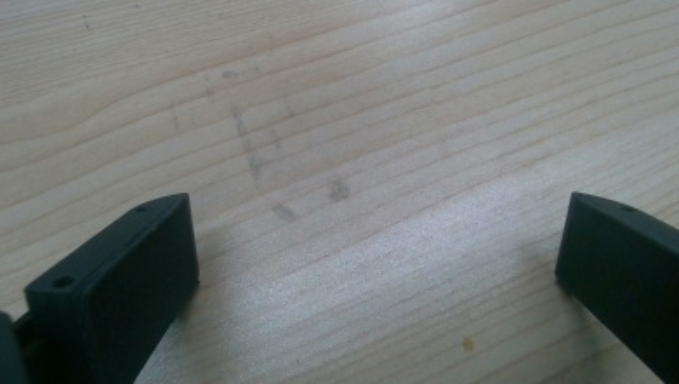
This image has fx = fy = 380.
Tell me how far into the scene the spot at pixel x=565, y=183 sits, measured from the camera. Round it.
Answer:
Depth: 11 cm.
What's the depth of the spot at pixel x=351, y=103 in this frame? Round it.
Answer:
It's roughly 12 cm from the lens.
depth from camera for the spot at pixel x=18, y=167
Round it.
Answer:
That's 11 cm.
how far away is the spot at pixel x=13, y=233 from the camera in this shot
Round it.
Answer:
11 cm or so.
